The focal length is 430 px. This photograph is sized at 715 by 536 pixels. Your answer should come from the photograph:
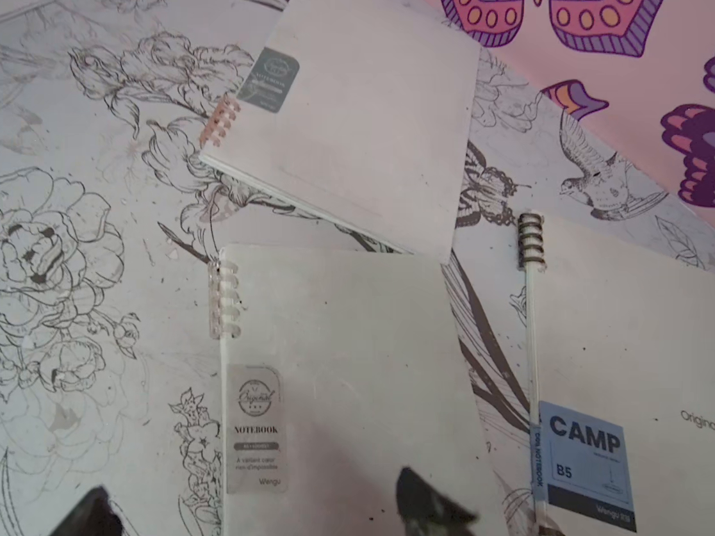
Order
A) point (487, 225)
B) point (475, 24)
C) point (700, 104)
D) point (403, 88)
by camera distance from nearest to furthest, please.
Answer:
point (487, 225)
point (403, 88)
point (700, 104)
point (475, 24)

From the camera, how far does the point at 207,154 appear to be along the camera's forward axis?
0.282 m

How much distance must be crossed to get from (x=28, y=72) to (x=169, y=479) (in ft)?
0.908

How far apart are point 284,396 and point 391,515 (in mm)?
79

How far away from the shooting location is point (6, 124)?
24.2 centimetres

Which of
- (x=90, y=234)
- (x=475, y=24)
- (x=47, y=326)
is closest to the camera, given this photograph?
(x=47, y=326)

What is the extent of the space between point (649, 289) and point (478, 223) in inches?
5.56

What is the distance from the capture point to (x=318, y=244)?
0.295 m

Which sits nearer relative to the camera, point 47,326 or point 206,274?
point 47,326

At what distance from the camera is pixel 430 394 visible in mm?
273

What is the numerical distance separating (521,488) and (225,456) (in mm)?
173

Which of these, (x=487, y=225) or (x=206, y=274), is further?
(x=487, y=225)

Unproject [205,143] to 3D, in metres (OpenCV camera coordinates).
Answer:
(-0.107, -0.082, 0.287)

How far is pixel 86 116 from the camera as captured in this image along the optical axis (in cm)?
26.8

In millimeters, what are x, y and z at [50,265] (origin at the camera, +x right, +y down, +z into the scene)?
(-177, -1, 218)

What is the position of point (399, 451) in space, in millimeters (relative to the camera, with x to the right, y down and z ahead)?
(21, 94, 250)

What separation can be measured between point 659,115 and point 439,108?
0.207m

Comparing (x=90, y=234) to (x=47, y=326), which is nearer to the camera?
(x=47, y=326)

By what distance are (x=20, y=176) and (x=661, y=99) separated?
525mm

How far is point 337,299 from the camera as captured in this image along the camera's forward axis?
0.905ft

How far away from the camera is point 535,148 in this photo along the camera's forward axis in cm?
42.7

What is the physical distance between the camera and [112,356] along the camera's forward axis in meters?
0.212

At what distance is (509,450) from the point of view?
0.934 ft
